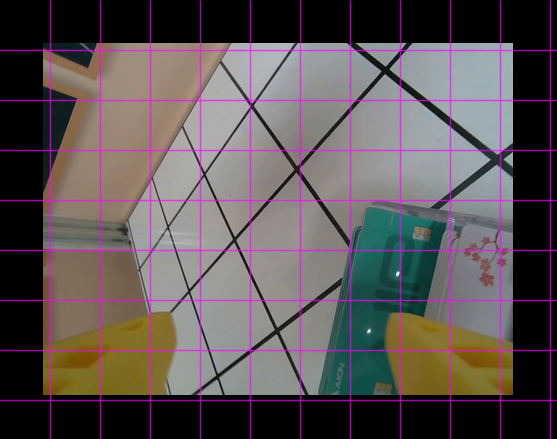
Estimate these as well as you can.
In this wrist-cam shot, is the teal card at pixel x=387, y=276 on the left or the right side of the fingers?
right
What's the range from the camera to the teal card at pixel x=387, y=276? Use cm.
13.0
